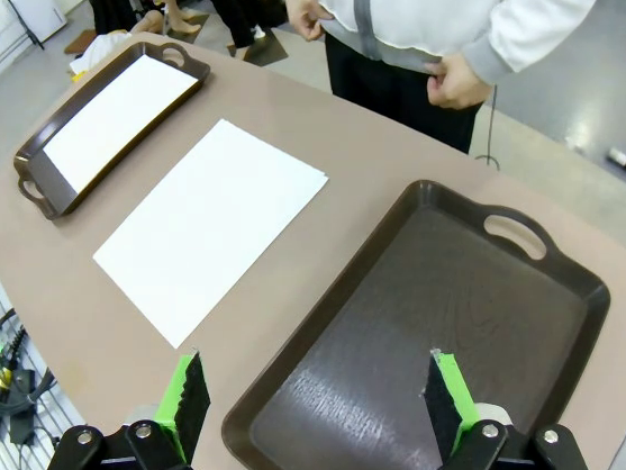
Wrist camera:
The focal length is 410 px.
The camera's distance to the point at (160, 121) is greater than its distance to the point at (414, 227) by 17 cm.
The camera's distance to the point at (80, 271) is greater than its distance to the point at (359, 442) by 16 cm.
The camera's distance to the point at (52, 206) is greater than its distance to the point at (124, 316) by 12 cm.
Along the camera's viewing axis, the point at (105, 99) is 72 cm out.
